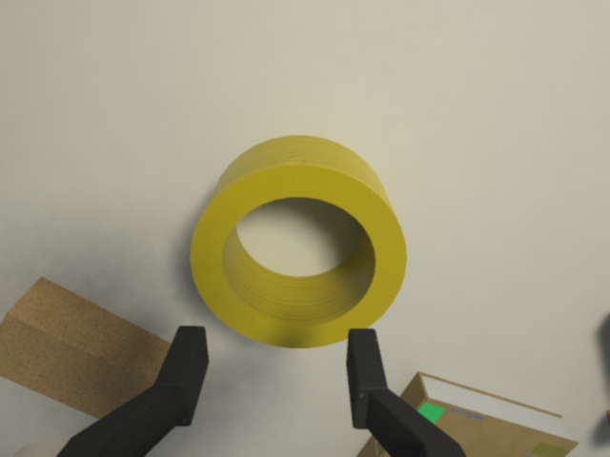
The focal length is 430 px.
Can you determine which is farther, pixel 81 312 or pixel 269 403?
pixel 269 403

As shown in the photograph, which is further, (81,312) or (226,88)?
(81,312)

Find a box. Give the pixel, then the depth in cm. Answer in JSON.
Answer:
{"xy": [77, 350], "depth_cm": 25.1}

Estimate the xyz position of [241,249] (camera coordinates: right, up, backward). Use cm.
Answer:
(-3.8, -1.3, -25.5)

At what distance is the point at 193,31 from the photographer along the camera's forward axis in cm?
20.5

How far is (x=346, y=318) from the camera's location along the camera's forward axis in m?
0.23

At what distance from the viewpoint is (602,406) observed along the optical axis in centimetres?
32.6

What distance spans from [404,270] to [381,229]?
0.03 m

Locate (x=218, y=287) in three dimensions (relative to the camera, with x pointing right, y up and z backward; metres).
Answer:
(-0.044, -0.030, -0.216)

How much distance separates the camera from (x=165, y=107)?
221 millimetres

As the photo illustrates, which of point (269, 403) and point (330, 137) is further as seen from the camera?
point (269, 403)

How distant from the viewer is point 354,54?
21.0cm

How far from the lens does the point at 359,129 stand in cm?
22.7

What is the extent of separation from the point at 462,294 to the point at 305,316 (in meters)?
0.11

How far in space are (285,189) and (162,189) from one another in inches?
3.51

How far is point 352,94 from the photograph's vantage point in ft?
0.72

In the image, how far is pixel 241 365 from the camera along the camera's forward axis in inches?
12.05

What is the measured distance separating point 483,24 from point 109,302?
0.27 m
